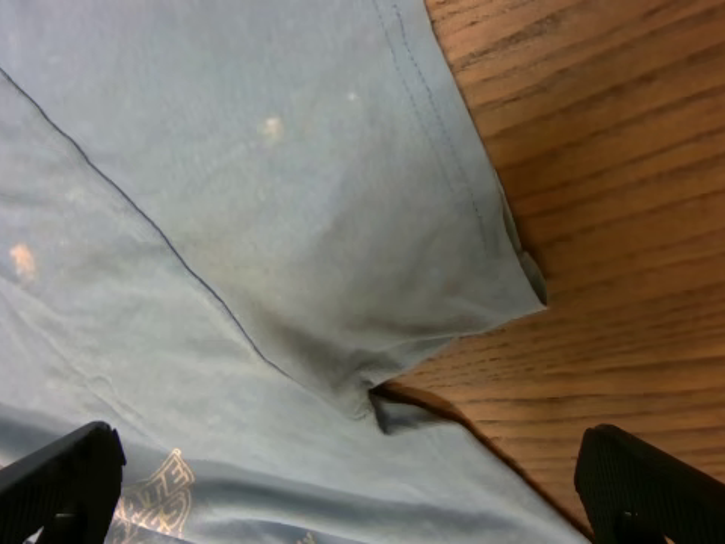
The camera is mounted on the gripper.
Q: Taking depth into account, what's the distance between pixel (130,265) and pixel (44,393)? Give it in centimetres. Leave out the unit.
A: 9.9
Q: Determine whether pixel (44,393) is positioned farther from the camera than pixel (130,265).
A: yes
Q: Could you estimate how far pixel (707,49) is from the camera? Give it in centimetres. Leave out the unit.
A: 14.3
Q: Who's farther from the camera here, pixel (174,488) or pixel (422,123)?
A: pixel (174,488)
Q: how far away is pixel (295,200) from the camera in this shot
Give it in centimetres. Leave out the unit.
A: 18.7
